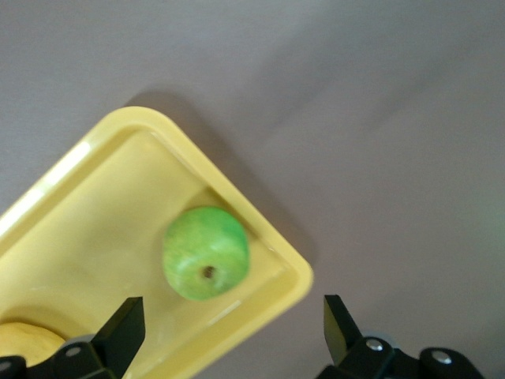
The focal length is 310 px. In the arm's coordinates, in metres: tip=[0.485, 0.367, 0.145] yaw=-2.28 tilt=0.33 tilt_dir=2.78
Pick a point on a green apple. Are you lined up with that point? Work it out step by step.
Green apple: at (206, 249)
Where the gripper would land: (225, 203)
Offset right in the picture ≈ -0.018 m
Offset up in the picture ≈ -0.018 m
Picture right, in the arm's axes = (cos(yaw), sin(yaw)) = (cos(-2.28), sin(-2.28)) = (-0.651, -0.759)
Picture up, in the arm's axes = (-sin(yaw), cos(yaw)) = (0.759, -0.651)
Move = offset right × picture right + offset up × picture up = -0.018 × (-0.651, -0.759) + (-0.018) × (0.759, -0.651) = (-0.002, 0.025) m
New position = tip + move = (0.485, 0.367) + (-0.002, 0.025) = (0.483, 0.392) m
Distance to move = √((-0.002)² + 0.025²) = 0.025 m
Lined up (within 0.02 m)? 0.025 ≥ 0.02, so no
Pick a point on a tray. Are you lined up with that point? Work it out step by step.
Tray: at (81, 237)
Where the gripper would land: (225, 203)
Offset right in the picture ≈ -0.139 m
Offset up in the picture ≈ -0.039 m
Picture right, in the arm's axes = (cos(yaw), sin(yaw)) = (cos(-2.28), sin(-2.28)) = (-0.651, -0.759)
Picture up, in the arm's axes = (-sin(yaw), cos(yaw)) = (0.759, -0.651)
Move = offset right × picture right + offset up × picture up = -0.139 × (-0.651, -0.759) + (-0.039) × (0.759, -0.651) = (0.061, 0.131) m
New position = tip + move = (0.485, 0.367) + (0.061, 0.131) = (0.546, 0.498) m
Distance to move = √(0.061² + 0.131²) = 0.145 m
Lined up (within 0.02 m)? 0.145 ≥ 0.02, so no
